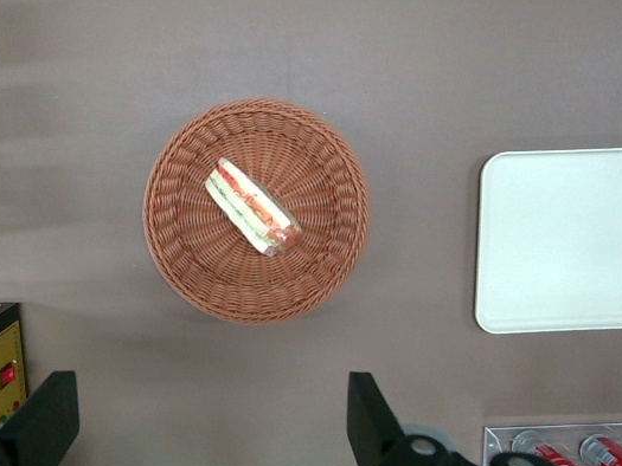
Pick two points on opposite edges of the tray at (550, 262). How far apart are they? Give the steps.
Actual size ≈ 25.8 cm
Edges: (550, 151), (550, 330)
Size in the image = 330 - 151 = 179 px
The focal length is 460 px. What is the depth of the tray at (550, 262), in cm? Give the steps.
Depth = focal length * actual size / size in the image = 460 * 25.8 / 179 = 66.3 cm
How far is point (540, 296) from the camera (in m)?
0.658
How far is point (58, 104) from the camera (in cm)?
60.4
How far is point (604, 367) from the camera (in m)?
0.682
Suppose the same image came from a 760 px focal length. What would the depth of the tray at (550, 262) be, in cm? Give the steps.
Depth = focal length * actual size / size in the image = 760 * 25.8 / 179 = 109.5 cm
